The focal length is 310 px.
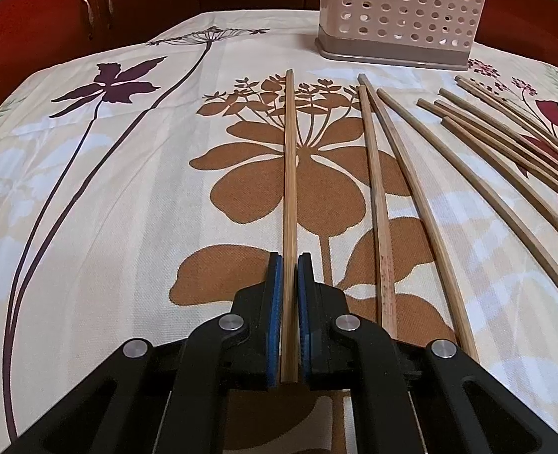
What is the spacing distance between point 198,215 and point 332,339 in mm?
101

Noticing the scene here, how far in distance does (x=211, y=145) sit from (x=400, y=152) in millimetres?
120

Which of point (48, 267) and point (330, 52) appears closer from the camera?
point (48, 267)

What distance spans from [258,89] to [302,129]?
0.214ft

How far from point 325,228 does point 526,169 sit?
17.2cm

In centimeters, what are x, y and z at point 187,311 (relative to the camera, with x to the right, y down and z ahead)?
(-3.8, 3.6, 12.2)

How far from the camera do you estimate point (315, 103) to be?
0.215 meters

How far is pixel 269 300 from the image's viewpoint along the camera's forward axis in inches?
3.41

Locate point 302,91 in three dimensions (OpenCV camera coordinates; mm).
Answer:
(19, -107, 227)

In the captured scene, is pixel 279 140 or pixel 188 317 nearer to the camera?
pixel 188 317

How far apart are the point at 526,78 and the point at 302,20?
357 mm

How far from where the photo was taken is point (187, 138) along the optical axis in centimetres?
19.0

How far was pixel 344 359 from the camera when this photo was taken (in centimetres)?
6.7

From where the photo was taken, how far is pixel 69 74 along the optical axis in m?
0.282

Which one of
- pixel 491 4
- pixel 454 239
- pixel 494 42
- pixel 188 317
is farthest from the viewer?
pixel 494 42

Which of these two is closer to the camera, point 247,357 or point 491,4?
point 247,357

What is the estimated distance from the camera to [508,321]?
11.1cm

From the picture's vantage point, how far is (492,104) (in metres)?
0.229

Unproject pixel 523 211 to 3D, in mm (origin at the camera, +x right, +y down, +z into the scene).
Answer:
(155, -4, 150)

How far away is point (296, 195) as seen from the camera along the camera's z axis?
161 mm

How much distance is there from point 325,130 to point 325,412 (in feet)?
0.539

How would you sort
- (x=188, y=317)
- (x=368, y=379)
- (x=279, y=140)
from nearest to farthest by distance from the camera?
(x=368, y=379)
(x=188, y=317)
(x=279, y=140)

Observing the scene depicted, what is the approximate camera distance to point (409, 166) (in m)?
0.171
